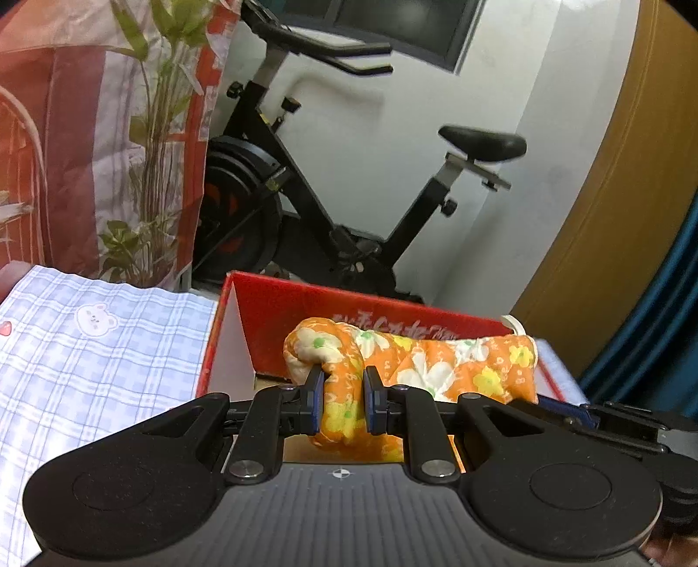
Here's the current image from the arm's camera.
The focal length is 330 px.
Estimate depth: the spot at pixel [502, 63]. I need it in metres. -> 0.811 m
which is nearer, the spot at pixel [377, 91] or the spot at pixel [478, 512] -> The spot at pixel [478, 512]
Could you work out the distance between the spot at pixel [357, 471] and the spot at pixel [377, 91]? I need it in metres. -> 1.154 m
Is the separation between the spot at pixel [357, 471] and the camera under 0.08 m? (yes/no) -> Yes
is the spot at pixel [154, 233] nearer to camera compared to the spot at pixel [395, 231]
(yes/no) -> Yes
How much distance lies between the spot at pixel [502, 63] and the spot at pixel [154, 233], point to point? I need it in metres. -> 1.200 m
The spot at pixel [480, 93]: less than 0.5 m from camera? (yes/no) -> No
